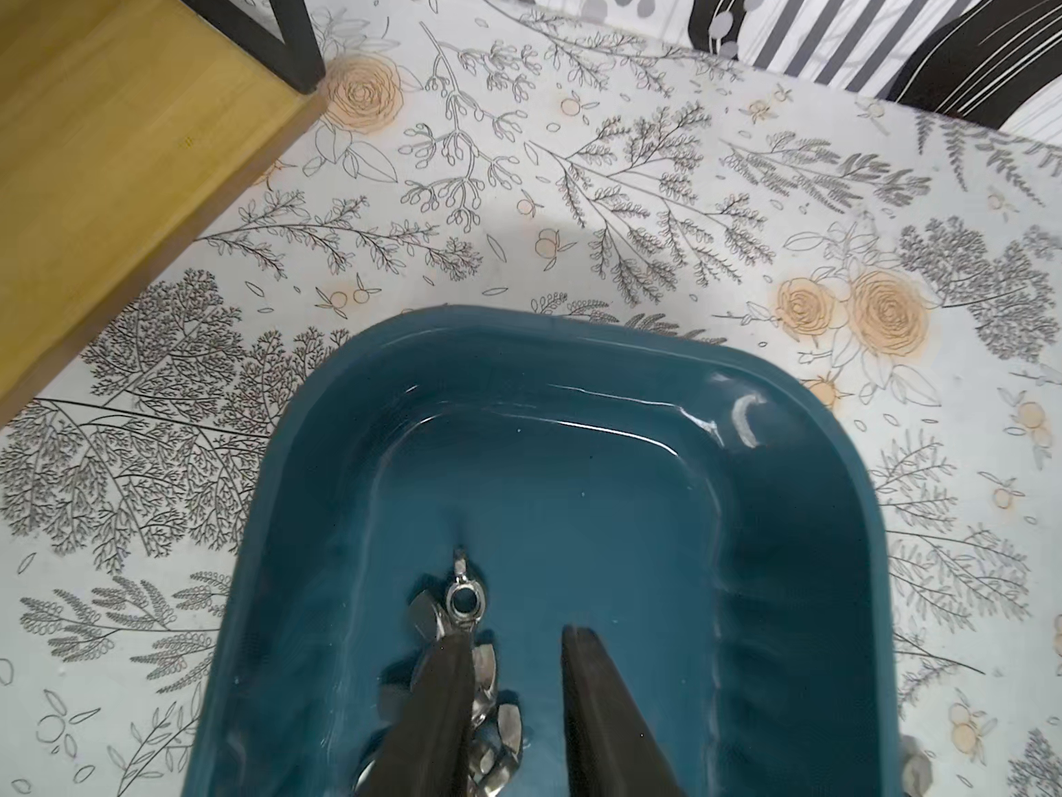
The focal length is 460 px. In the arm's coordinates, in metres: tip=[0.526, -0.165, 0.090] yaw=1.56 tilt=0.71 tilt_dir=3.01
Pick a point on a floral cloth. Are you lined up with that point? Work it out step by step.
Floral cloth: pixel (532, 163)
Spot straight below the gripper: (485, 586)
Gap right in the image ≈ 0.019 m
Gap up in the image ≈ 0.165 m
Image right, in the arm's axes = (cos(yaw), sin(yaw)) = (cos(1.56), sin(1.56)) = (0.011, 1.000)
Image up, in the arm's axes = (-sin(yaw), cos(yaw)) = (-1.000, 0.011)
Move = gap right × image right + gap up × image up = 0.019 × (0.011, 1.000) + 0.165 × (-1.000, 0.011) = (-0.165, 0.021) m
Goal = tip + move = (0.526, -0.165) + (-0.165, 0.021) = (0.361, -0.144) m
Length of the move = √((-0.165)² + 0.021²) = 0.166 m
Lined up (within 0.02 m)? 0.166 ≥ 0.02, so no
